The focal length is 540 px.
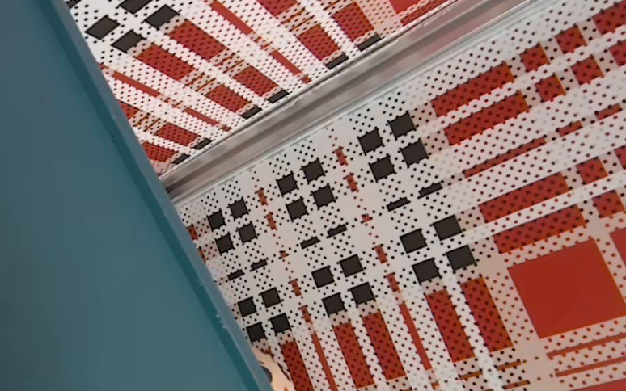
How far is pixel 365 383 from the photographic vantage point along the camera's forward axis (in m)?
0.629

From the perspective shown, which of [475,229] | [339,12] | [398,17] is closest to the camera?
[339,12]

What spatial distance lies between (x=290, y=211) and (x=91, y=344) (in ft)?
1.744

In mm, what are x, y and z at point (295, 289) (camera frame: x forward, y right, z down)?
(656, -24, 104)

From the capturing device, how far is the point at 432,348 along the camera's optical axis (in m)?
0.613

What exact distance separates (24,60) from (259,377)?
0.128 m

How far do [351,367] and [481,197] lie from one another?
8.31 inches

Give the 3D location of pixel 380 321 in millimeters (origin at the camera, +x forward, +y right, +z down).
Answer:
(629, 65, 129)

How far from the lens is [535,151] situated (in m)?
0.599

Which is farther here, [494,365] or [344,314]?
[344,314]

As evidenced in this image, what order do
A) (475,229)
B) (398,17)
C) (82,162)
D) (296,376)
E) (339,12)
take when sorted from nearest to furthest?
(82,162) → (339,12) → (398,17) → (475,229) → (296,376)

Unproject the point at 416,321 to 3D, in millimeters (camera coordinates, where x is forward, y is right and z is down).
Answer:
(619, 98, 125)

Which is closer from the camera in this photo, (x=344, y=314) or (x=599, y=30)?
(x=599, y=30)

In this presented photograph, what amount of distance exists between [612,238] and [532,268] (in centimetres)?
6.3

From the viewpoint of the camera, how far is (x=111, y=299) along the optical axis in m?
0.143

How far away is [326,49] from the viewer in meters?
0.566

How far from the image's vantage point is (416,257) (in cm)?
62.3

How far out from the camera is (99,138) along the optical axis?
0.549 ft

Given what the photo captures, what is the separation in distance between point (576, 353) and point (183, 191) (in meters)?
0.422

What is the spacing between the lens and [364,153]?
0.642 meters

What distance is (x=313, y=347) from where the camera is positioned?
2.124 ft

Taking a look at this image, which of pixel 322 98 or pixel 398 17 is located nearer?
pixel 398 17

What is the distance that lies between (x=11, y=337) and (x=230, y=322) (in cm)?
9.2
